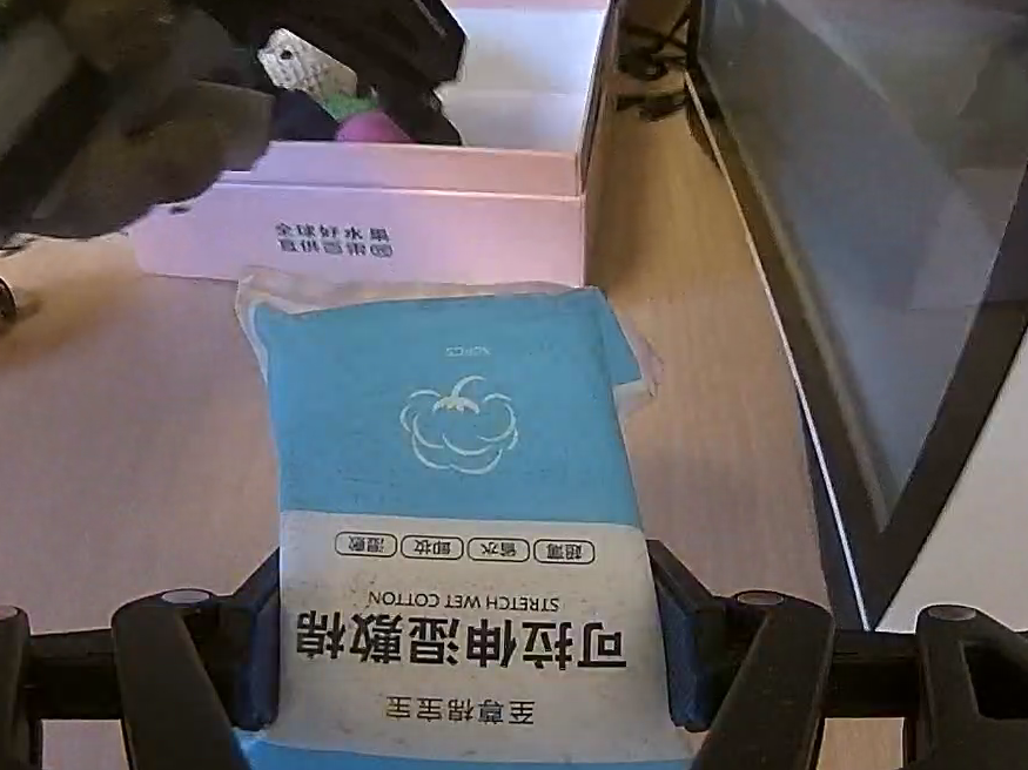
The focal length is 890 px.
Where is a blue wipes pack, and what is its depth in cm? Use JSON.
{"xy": [467, 581], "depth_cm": 10.8}
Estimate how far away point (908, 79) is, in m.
0.201
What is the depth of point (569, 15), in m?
0.462
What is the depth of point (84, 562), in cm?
27.0
